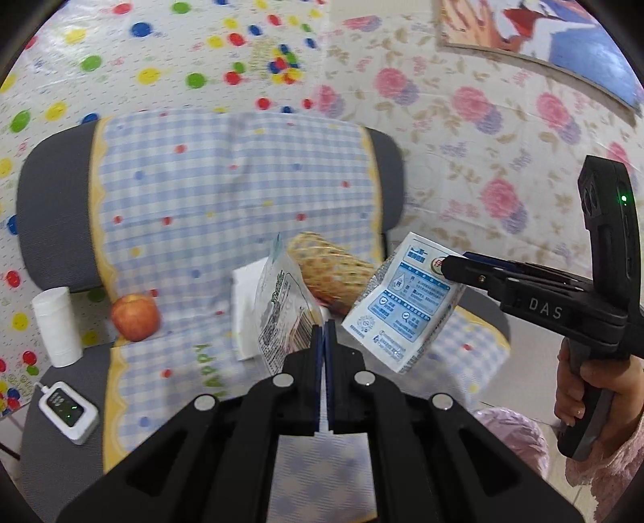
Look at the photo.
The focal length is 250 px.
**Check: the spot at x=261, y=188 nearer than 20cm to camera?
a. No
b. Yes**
a

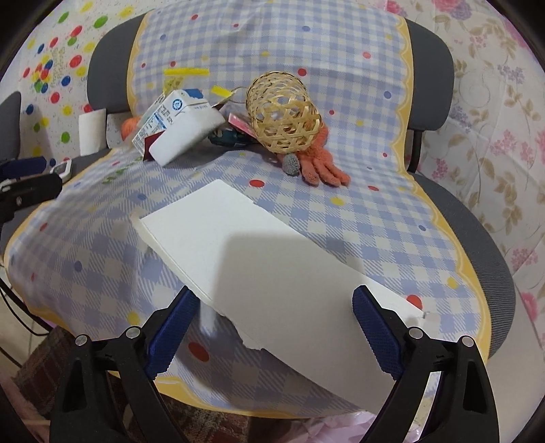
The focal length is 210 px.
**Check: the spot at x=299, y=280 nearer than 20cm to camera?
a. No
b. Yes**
b

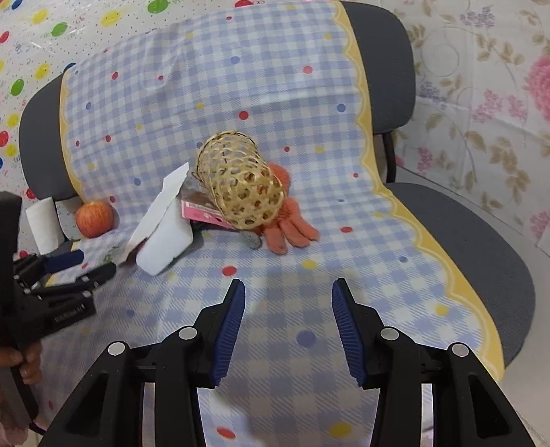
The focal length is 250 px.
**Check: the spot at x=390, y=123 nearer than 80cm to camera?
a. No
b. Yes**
b

